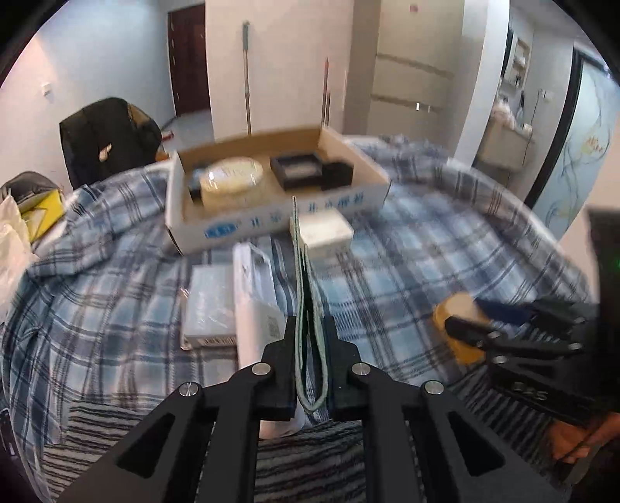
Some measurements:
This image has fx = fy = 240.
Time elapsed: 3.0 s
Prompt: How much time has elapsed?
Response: 3.0 s

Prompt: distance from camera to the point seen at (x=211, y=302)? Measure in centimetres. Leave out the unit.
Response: 16.2

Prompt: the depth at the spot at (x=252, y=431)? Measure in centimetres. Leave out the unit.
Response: 5.1

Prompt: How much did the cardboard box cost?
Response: Can't tell from the photo.

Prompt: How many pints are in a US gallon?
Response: 8 pints

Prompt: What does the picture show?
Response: A black gripper holds a thin, pale green-edged item over a plaid cloth with an open cardboard box and several small objects on it, while another gripper is at the right.

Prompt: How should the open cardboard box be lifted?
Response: Keep it level, supporting it from below.

